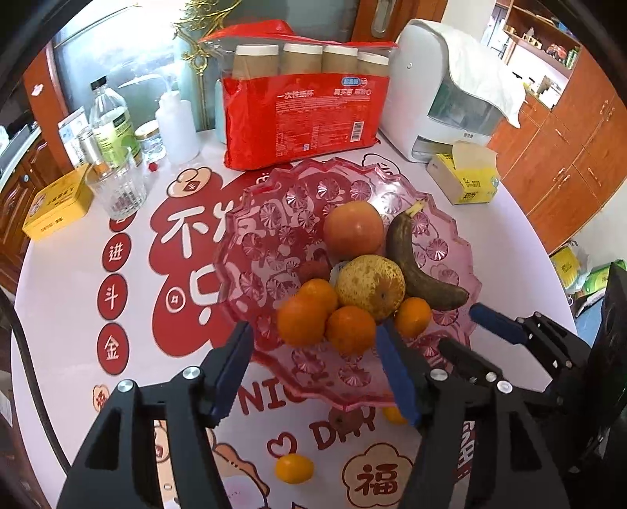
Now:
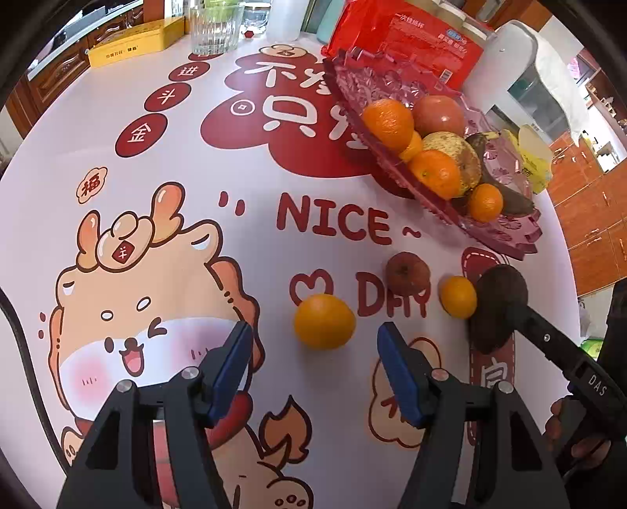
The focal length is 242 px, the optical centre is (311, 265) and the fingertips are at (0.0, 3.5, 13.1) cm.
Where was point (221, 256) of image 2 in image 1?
[218, 443]
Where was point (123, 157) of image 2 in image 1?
[112, 375]
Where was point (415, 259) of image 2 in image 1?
[346, 411]
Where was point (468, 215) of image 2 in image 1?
[399, 332]
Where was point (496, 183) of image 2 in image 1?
[424, 283]
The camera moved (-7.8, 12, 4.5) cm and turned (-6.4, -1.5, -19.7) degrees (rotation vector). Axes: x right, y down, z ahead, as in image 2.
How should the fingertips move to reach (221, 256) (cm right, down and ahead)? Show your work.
In image 1: (218, 443)
Lens distortion: too large to triangulate
Depth by eye ~ 15.1 cm
Right of the camera ~ -5.9 cm
Down from the camera ~ -0.6 cm
From the fingertips = (right, down, depth) - fingertips = (-5.9, -0.6, 15.1) - (0.0, 3.5, 13.1) = (-5.9, -4.1, 2.0) cm
Is that point where the fingertips would close? no
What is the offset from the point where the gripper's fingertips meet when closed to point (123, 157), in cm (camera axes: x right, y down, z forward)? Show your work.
In image 1: (112, 375)
Lens distortion: too large to triangulate
Depth by eye ~ 15.2 cm
Right of the camera ~ -17.1 cm
Down from the camera ~ -9.8 cm
From the fingertips = (right, down, depth) - fingertips = (-17.1, -9.8, 15.2) - (0.0, 3.5, 13.1) = (-17.1, -13.3, 2.1) cm
Is that point where the fingertips would close? no
